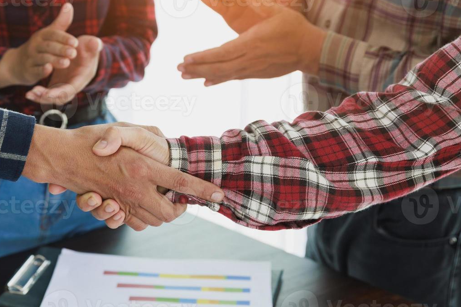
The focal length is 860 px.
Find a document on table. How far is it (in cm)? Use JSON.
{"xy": [156, 287], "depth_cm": 109.6}
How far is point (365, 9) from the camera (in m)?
1.306
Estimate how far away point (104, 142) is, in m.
1.083
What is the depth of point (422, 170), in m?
1.090
